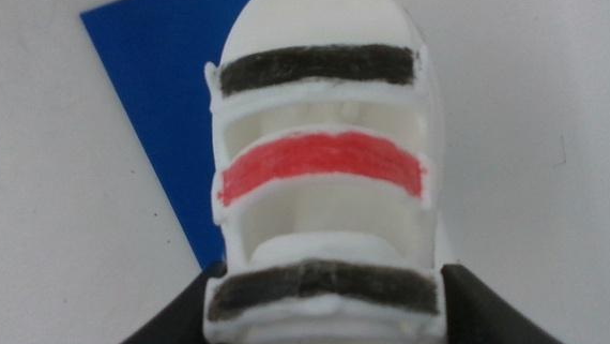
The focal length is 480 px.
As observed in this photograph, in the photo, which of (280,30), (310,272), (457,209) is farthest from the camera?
(457,209)

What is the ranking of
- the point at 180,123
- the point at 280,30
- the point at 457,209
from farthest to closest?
1. the point at 457,209
2. the point at 180,123
3. the point at 280,30

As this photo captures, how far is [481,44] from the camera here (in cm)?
22.2

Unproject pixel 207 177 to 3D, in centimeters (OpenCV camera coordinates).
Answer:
(-4.2, 0.2, 20.9)

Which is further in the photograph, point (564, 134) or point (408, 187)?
point (564, 134)

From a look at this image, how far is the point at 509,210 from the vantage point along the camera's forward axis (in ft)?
0.797

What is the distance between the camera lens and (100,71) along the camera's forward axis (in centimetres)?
19.4

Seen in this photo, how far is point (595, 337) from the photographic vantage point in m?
0.272

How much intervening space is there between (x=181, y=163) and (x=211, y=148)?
0.56 inches

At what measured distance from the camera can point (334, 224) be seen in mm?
96

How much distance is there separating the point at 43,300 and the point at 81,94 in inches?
3.55

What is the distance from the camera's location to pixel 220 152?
11.1 cm

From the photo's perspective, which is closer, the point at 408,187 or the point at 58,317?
the point at 408,187

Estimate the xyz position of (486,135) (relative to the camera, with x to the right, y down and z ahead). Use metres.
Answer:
(0.087, -0.017, 0.232)

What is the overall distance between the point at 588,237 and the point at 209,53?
21.3cm

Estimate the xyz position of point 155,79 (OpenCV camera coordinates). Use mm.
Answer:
(-61, -38, 197)

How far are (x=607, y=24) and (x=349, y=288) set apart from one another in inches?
8.58

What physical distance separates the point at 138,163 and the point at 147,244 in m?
0.036

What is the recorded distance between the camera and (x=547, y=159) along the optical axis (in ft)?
0.789

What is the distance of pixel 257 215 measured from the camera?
3.93 inches

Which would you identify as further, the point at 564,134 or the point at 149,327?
the point at 564,134

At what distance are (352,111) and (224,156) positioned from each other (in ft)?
0.102

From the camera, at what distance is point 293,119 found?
0.335 ft
